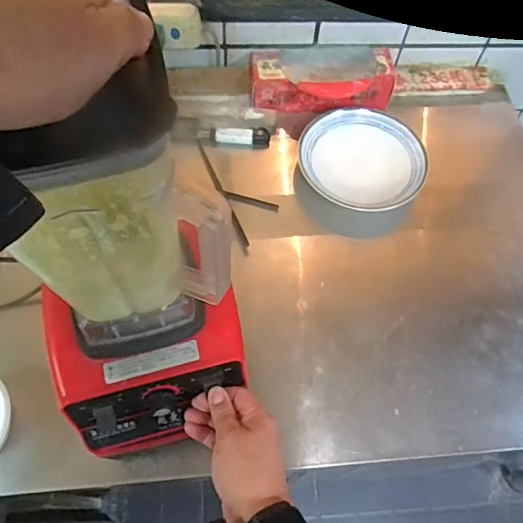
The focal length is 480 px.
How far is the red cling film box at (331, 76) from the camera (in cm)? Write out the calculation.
Edges: (249, 82), (395, 77)
Physical size ~ 24.2 cm
Size in pixels = sqrt((395 - 249)**2 + (82 - 77)**2) = 146 px
Depth = focal length * physical size / size in pixels = 480 * 24.2 / 146 = 79.6 cm
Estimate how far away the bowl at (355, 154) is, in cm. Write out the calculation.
Edges: (297, 160), (428, 160)
Physical size ~ 20.6 cm
Size in pixels = 428 - 297 = 131 px
Depth = focal length * physical size / size in pixels = 480 * 20.6 / 131 = 75.5 cm
